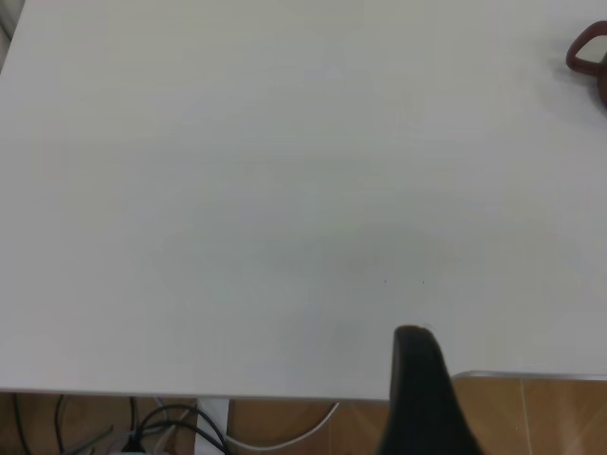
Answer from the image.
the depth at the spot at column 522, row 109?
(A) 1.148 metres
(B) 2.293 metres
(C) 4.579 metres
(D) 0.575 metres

(D) 0.575 metres

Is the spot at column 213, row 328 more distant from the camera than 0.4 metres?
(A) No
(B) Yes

(B) Yes

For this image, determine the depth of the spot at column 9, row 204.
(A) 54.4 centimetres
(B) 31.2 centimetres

(A) 54.4 centimetres

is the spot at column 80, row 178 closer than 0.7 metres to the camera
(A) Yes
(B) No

(A) Yes

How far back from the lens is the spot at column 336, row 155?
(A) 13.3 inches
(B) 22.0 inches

(B) 22.0 inches

